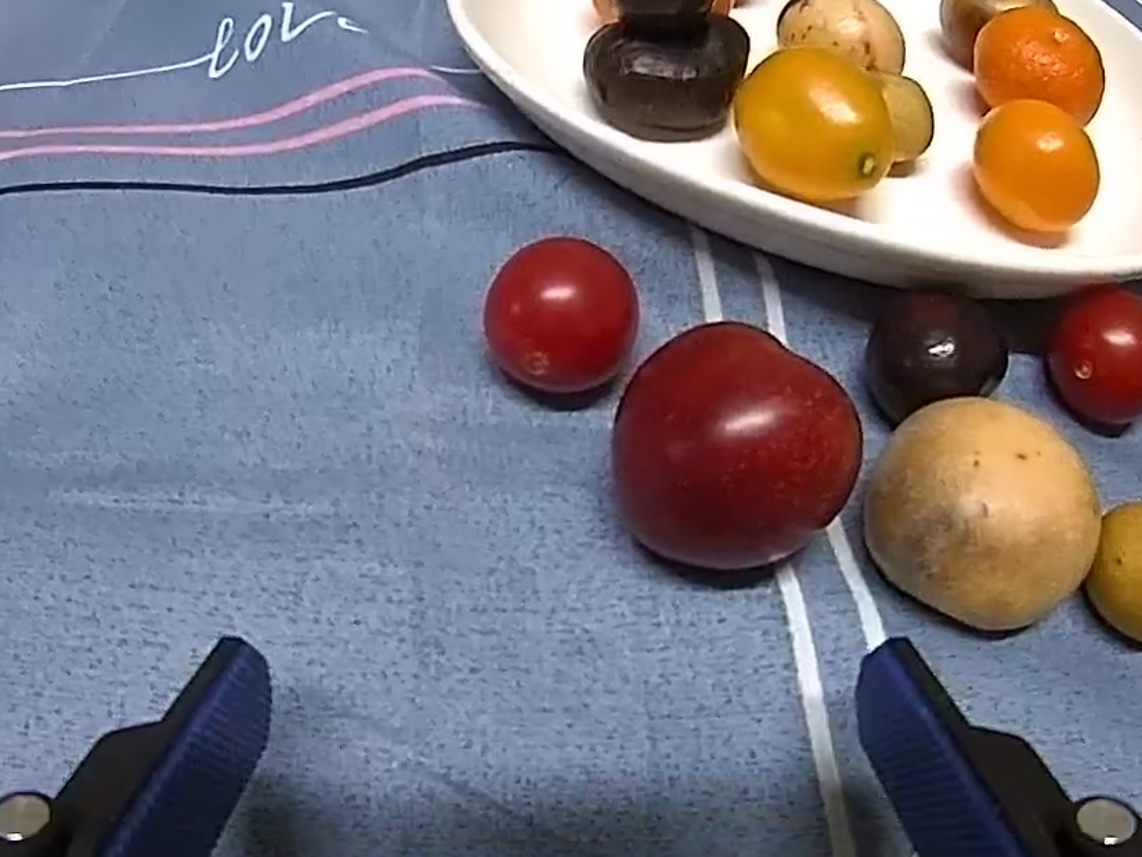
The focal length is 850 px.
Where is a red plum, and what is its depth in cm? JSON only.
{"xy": [732, 445], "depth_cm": 12.6}
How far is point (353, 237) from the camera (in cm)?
19.9
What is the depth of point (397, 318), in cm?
18.2
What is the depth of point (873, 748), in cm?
10.6
